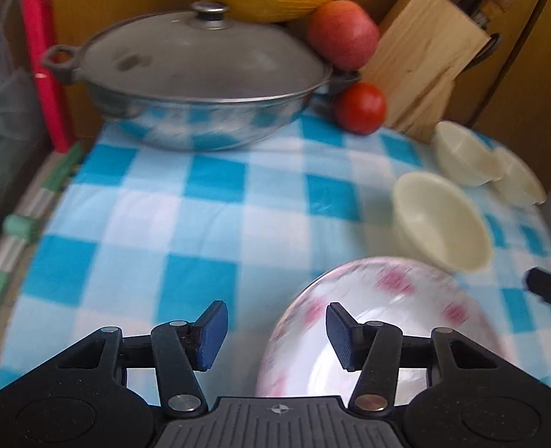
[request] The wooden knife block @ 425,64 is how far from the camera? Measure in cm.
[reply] Around 33.7cm.
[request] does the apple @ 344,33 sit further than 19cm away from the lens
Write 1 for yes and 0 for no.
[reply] 1
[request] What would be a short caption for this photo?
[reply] Robot gripper above a kitchen table
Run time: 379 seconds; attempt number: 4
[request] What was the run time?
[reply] 379 seconds
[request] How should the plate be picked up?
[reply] Gently by the rim, keeping it level
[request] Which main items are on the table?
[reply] Lidded pan, red fruits, wooden block, white cups, patterned plate
